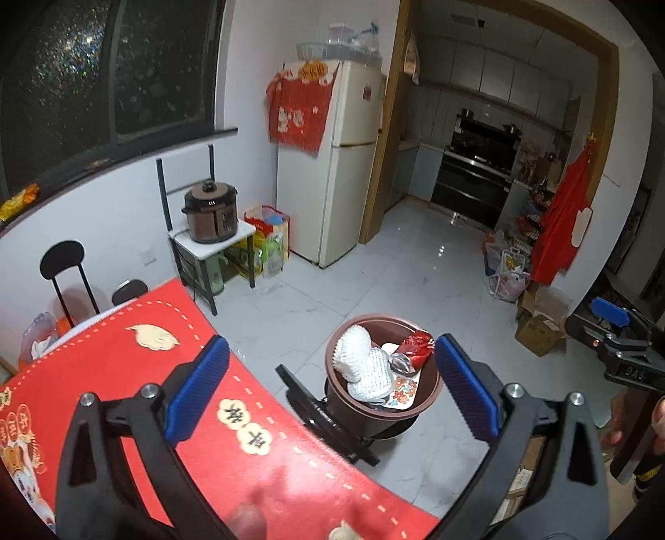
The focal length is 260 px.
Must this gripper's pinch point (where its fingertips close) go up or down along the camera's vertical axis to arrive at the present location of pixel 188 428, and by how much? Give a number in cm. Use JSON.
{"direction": "down", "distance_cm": 2.2}

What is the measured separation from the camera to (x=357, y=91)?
1.16m

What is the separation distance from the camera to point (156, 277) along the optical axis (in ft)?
4.28

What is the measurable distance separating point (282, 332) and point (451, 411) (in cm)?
100.3

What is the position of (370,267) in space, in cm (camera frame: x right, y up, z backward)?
(28.6, -0.2, -191.6)

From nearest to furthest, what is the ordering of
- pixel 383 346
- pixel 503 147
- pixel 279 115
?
pixel 383 346
pixel 279 115
pixel 503 147

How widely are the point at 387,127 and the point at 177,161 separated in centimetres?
135.0

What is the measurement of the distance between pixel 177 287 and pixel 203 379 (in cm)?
55.0

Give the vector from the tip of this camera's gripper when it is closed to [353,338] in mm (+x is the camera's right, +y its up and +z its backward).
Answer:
(44, -114, -389)

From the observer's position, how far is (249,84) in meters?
1.22

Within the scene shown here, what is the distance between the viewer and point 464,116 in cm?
257.4

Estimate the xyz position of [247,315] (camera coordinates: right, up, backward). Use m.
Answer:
(-0.493, -0.282, -1.405)

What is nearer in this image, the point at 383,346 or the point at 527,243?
the point at 383,346

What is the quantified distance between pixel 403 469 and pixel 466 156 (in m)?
3.12

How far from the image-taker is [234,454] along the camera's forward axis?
28.4 cm

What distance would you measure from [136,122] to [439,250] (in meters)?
2.55

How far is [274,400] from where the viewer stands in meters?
0.37

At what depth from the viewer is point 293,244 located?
186.9 cm

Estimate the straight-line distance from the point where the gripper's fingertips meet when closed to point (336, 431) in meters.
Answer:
0.27

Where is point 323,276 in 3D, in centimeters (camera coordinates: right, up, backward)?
(-6.4, -6.5, -176.9)

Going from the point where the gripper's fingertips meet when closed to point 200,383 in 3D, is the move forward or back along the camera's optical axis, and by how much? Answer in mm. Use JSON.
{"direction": "back", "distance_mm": 49}

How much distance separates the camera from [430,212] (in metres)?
2.97

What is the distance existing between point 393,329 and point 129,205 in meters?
1.33

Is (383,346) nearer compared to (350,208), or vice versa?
(383,346)

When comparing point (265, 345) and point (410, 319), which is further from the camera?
point (410, 319)

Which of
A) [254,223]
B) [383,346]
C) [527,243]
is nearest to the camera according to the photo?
[383,346]

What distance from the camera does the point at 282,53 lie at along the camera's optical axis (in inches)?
49.12
